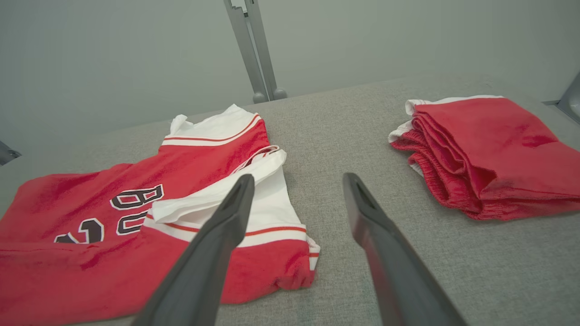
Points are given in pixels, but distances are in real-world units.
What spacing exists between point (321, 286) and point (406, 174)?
0.146 meters

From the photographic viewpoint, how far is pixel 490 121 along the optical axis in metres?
0.209

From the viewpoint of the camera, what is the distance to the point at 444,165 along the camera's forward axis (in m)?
0.200

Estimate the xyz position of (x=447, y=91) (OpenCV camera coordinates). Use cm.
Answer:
(24.5, -10.7, 33.5)

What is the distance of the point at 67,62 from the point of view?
600 mm

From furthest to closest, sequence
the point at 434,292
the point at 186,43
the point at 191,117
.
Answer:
the point at 186,43, the point at 191,117, the point at 434,292

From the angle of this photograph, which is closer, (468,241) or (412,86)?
(468,241)

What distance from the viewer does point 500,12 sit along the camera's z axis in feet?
1.843

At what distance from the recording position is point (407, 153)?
0.852ft

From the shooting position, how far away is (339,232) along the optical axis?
20.7cm

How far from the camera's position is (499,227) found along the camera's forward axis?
0.614 ft

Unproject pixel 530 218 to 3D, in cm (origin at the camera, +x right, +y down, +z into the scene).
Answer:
(21.5, 5.1, 18.7)

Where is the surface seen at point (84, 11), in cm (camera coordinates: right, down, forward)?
(-50.3, -36.9, 52.1)

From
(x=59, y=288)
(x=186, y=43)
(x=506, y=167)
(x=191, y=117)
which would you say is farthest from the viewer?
(x=186, y=43)

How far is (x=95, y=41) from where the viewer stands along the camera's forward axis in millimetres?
570

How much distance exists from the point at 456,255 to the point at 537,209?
0.081 meters

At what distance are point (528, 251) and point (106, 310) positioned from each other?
351mm

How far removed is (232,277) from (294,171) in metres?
0.130

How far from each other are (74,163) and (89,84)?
428mm

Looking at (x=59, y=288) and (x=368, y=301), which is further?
(x=59, y=288)

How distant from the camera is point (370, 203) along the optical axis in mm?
91

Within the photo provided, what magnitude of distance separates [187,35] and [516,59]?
3.193ft

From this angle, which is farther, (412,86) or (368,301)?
(412,86)
